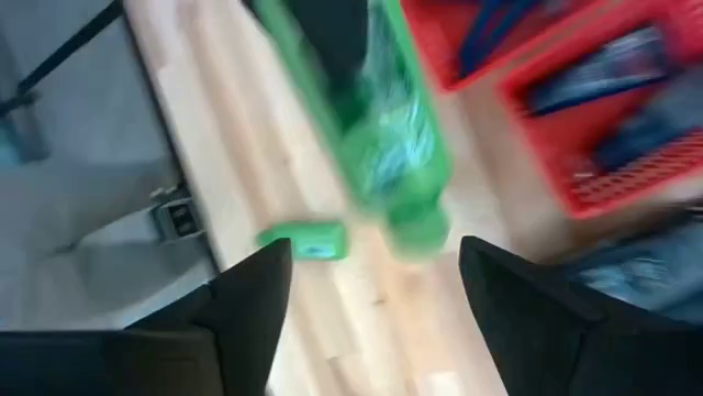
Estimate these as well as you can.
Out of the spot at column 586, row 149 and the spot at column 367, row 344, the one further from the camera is the spot at column 367, row 344.
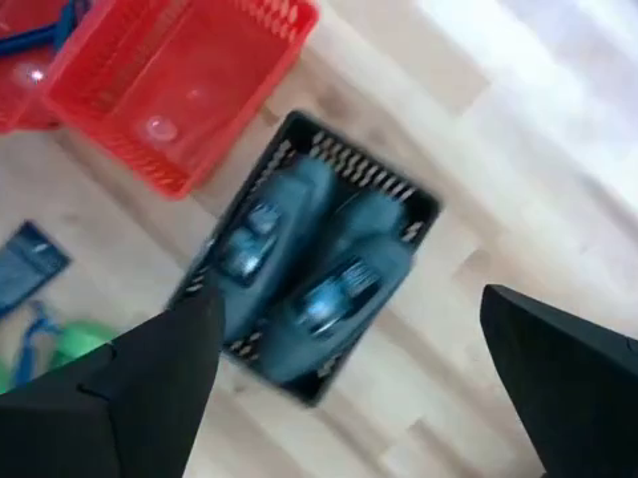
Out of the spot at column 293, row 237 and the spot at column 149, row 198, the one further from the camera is the spot at column 149, row 198.
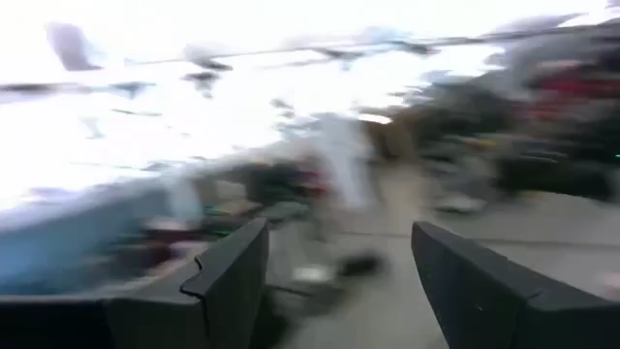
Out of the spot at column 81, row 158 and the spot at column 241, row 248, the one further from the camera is the spot at column 81, row 158.
